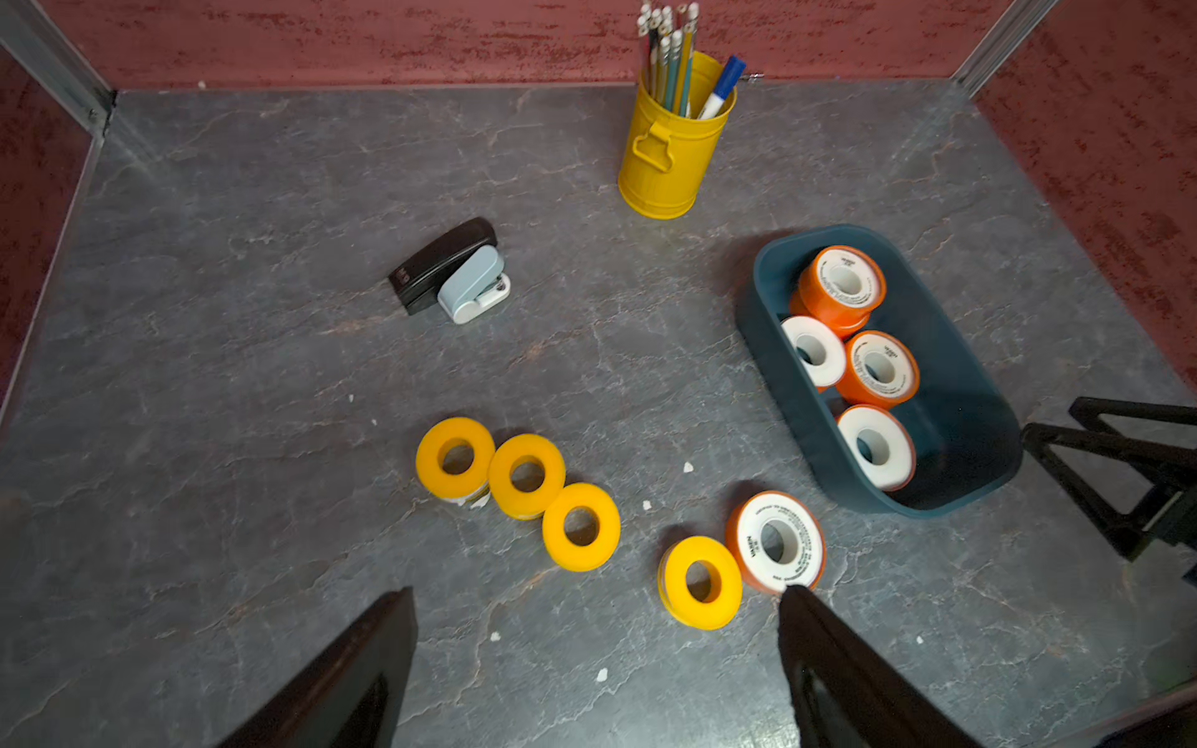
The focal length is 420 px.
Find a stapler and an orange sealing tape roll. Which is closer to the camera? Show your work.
Stapler: at (451, 273), depth ≈ 37.6 cm
Orange sealing tape roll: at (879, 380), depth ≈ 41.6 cm
Compare the depths: 37.6 < 41.6
Closer: stapler
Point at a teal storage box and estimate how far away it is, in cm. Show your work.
Pixel: (957, 419)
Edge pixels: (785, 418), (954, 327)
Apparent span = √((954 - 785)² + (418 - 327)²) = 192 px
Actual span ≈ 17.0 cm
Distance = focal length × actual span / apparent span = 420 × 17.0 / 192 = 37.2 cm
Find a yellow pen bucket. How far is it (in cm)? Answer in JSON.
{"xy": [671, 144], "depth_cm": 38.6}
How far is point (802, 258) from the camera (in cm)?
42.4
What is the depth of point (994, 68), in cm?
66.1
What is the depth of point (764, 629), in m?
0.320
